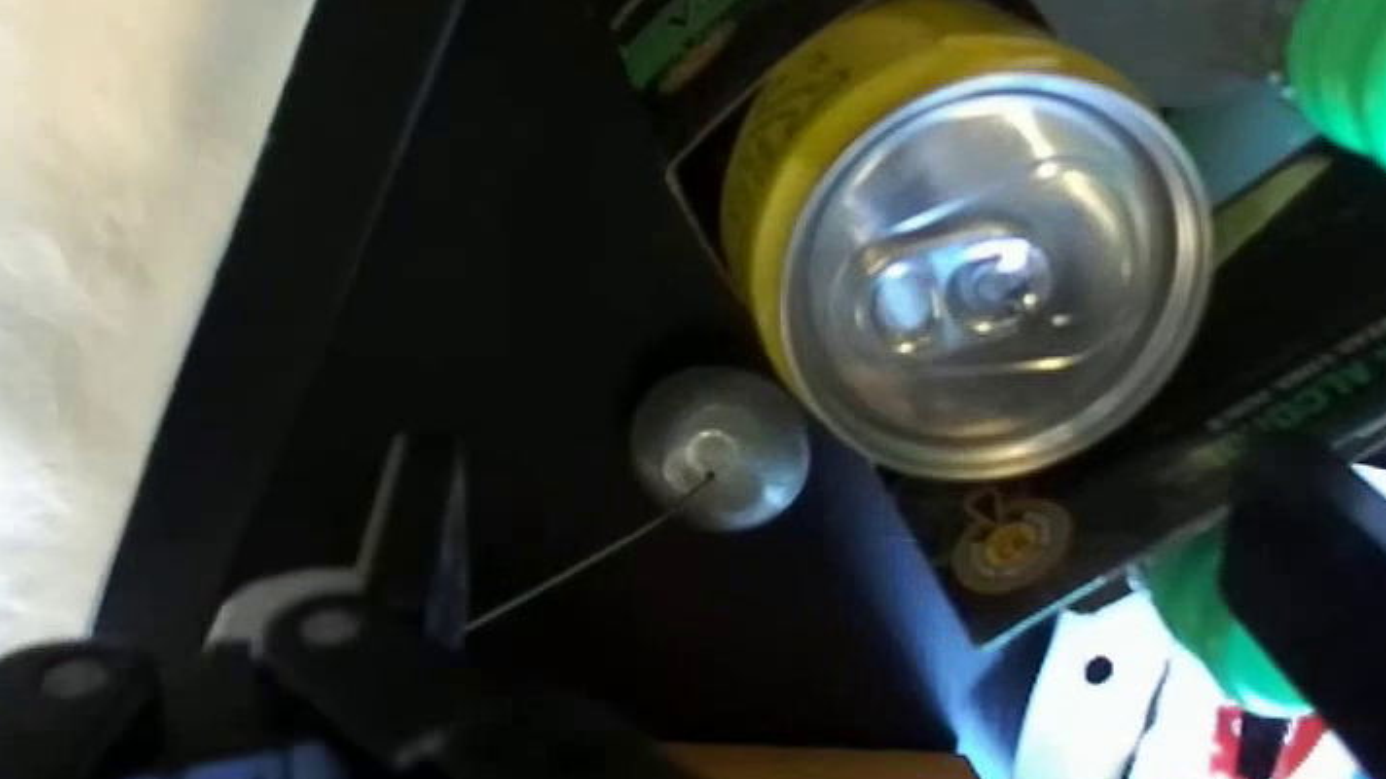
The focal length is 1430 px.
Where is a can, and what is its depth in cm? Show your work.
Pixel: (968, 228)
Edge pixels: (804, 43), (1117, 426)
Size in pixels = sqrt((1117 - 804)^2 + (426 - 43)^2) = 495 px
Actual size: about 6.6 cm
Depth = focal length * actual size / size in pixels = 1430 * 6.6 / 495 = 19.1 cm
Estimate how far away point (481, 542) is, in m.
0.350
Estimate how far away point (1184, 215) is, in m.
0.178
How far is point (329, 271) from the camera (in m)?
0.279
